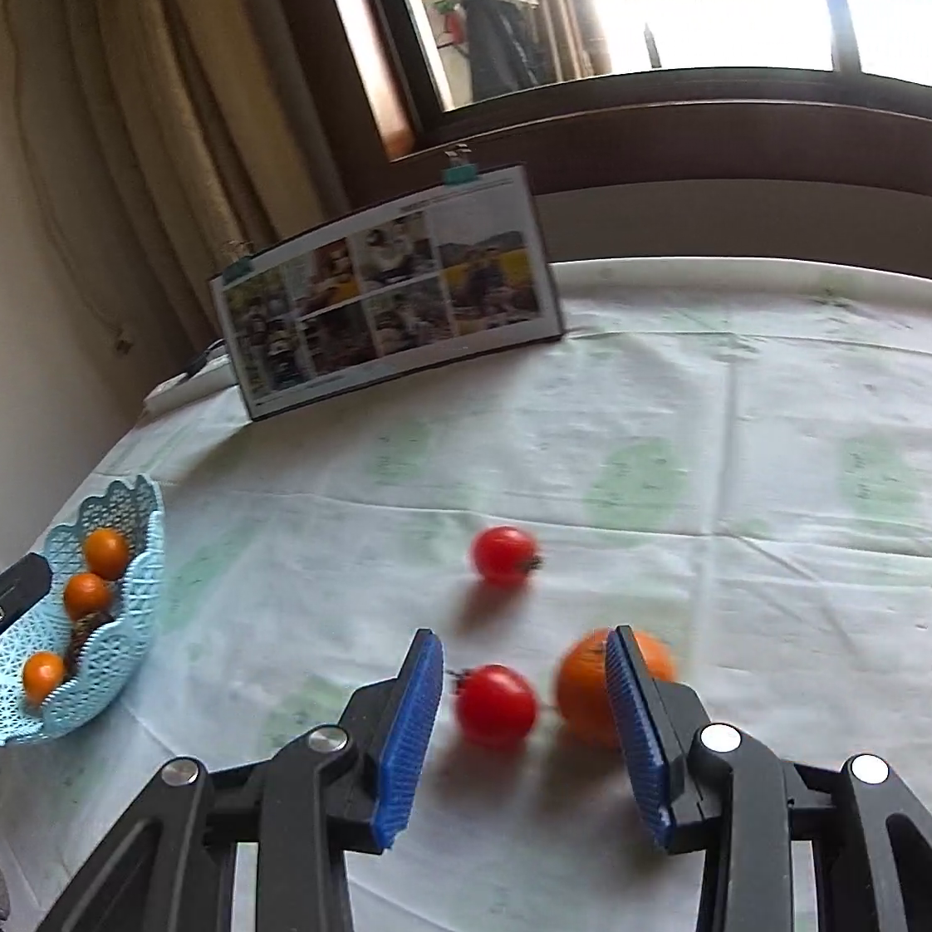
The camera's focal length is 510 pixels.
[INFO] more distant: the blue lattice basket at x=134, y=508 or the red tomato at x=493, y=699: the blue lattice basket
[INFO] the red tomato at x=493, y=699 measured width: 1.0 inches
